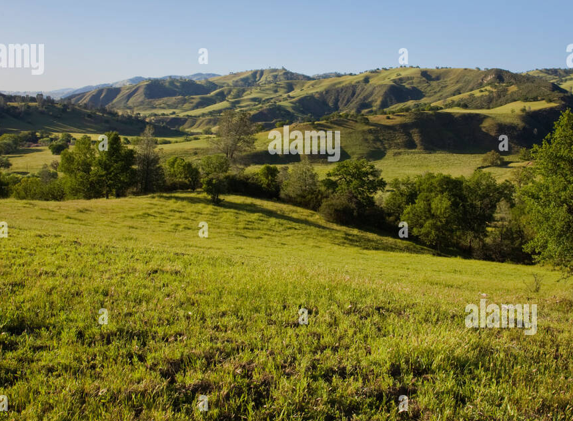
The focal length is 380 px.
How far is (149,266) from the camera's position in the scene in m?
12.8

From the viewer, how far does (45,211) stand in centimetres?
3967

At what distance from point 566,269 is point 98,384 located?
2734 cm

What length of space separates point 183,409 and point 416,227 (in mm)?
60508

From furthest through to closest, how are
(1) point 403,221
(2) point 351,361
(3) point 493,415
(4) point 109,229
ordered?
(1) point 403,221
(4) point 109,229
(2) point 351,361
(3) point 493,415

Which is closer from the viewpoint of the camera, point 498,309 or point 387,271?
point 498,309

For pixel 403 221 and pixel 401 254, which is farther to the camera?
pixel 403 221

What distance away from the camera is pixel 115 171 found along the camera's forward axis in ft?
197

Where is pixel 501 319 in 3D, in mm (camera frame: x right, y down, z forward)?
(5477, 2720, 9713)

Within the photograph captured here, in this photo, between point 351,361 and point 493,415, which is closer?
point 493,415

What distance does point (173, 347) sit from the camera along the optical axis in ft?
23.0

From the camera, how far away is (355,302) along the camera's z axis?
9954mm

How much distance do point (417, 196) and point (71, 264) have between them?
206ft

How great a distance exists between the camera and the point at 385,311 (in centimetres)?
956

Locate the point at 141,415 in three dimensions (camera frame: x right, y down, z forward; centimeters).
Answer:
(-182, 256, 520)

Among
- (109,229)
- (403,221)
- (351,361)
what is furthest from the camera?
(403,221)

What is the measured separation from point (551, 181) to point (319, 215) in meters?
42.5

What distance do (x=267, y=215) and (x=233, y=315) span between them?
46.0 metres

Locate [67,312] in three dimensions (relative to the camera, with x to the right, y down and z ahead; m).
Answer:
(-4.48, 2.05, 8.29)

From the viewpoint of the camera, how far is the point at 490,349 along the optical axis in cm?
729

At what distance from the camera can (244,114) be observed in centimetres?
7392

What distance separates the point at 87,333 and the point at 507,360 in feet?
25.2

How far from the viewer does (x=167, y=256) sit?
15.4 m
